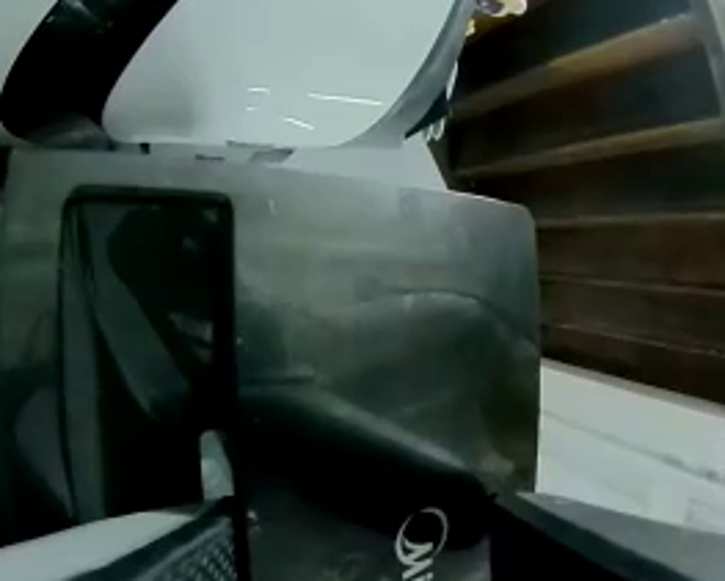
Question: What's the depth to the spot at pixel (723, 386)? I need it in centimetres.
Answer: From the viewpoint of this photo, the spot at pixel (723, 386) is 129.3 centimetres away.

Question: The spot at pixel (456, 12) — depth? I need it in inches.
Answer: Relative to the camera, the spot at pixel (456, 12) sits at a depth of 15.6 inches.

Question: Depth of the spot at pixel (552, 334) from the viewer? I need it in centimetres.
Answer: The spot at pixel (552, 334) is at a depth of 208.1 centimetres.

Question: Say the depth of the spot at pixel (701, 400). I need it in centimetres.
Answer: The z-distance from the camera to the spot at pixel (701, 400) is 135.1 centimetres.

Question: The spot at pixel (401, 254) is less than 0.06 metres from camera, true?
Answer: no

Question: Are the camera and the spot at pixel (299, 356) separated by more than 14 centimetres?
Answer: no

